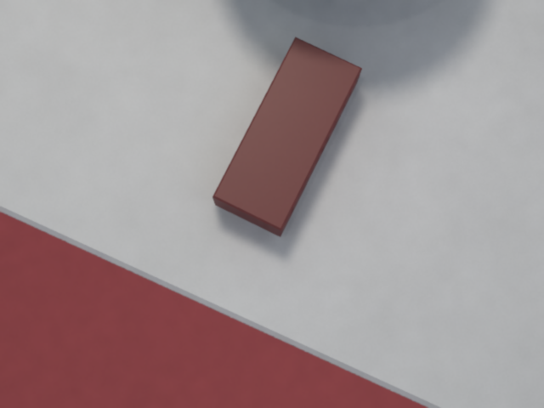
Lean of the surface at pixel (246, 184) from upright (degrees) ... 90 deg
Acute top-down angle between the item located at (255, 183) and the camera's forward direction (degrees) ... 24 deg
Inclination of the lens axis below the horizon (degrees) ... 80 deg
